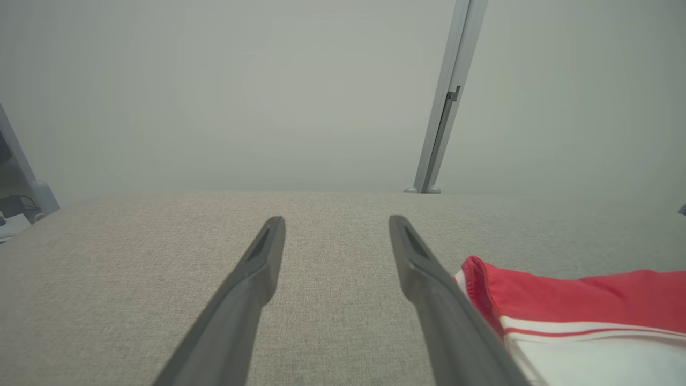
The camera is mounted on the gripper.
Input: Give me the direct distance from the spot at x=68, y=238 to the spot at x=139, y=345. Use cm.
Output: 19.8
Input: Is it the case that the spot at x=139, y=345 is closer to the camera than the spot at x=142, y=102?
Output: yes
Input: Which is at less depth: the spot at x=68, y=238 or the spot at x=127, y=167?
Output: spot at x=68, y=238
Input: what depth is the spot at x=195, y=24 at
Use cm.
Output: 52.3
